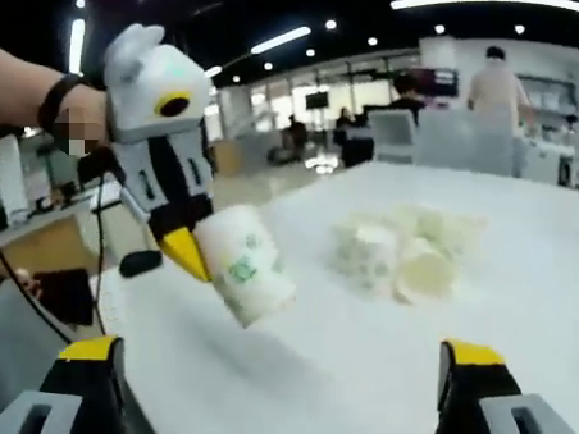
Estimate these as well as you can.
<question>Please estimate the real-world length of the paper cup at (x=241, y=254), taking its longest visible dimension. In inches, please.</question>
<answer>3.3</answer>
<question>Determine the physical width of the paper cup at (x=241, y=254). In inches, please.</question>
<answer>2.2</answer>
